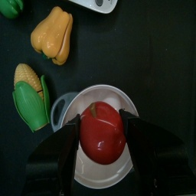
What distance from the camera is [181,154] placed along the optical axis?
0.072 meters

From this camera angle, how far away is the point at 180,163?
0.237ft

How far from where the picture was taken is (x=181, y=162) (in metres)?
0.072

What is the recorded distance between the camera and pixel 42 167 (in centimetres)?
6.9

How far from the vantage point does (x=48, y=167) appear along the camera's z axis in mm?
69
